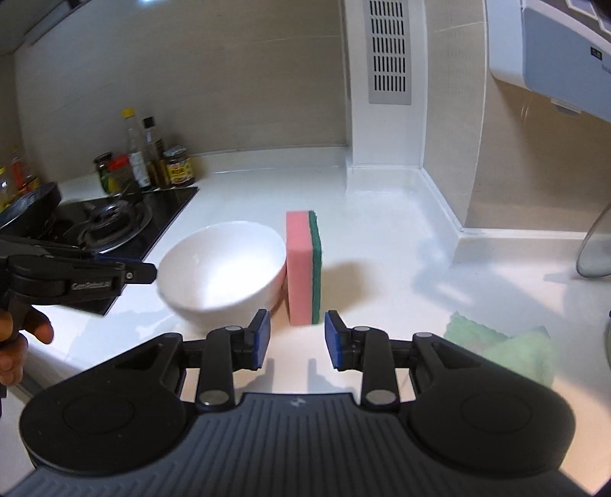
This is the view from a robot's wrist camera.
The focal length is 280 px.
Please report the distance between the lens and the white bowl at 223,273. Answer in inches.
16.0
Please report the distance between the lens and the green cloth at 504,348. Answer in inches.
8.8
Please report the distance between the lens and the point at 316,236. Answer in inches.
11.1
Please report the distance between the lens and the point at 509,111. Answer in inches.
9.8
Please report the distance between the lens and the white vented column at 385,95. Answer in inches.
18.5
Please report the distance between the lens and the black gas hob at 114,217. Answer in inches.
19.9
